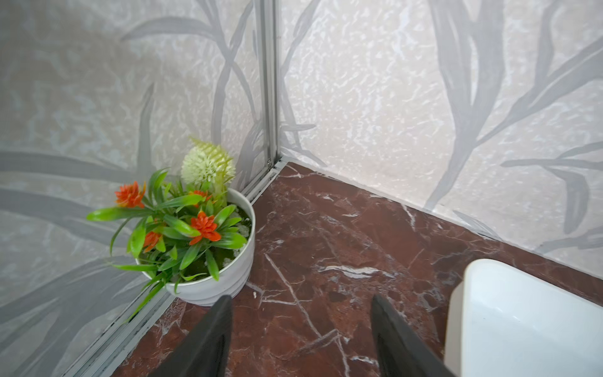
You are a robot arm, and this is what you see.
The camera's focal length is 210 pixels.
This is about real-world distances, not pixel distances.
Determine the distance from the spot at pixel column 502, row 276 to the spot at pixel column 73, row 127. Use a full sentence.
The spot at pixel column 73, row 127 lies at a distance from the spot at pixel column 502, row 276 of about 539 millimetres.
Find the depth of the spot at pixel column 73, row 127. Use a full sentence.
The spot at pixel column 73, row 127 appears at a camera distance of 209 millimetres.
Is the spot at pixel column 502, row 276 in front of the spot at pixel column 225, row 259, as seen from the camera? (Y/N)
N.
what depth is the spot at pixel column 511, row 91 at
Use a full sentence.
Along the camera's viewing axis, the spot at pixel column 511, row 91 is 305 millimetres out.
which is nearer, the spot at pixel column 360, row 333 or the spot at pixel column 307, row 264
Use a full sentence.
The nearer to the camera, of the spot at pixel column 360, row 333 and the spot at pixel column 307, row 264, is the spot at pixel column 360, row 333.
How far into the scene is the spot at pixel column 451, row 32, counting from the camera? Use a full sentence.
The picture puts the spot at pixel column 451, row 32 at a depth of 298 millimetres.
